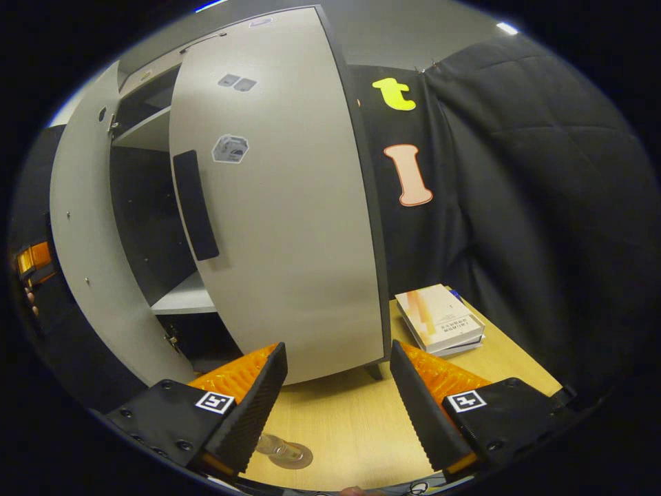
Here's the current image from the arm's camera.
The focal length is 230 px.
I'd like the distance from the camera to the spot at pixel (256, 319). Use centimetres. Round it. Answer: 31 cm
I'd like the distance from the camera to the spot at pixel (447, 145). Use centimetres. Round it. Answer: 81 cm
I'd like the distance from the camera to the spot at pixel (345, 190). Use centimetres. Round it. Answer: 29 cm
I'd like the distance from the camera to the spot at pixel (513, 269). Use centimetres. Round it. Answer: 62 cm
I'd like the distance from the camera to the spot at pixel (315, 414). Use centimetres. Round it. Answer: 36 cm
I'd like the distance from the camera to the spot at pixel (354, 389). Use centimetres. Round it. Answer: 42 cm
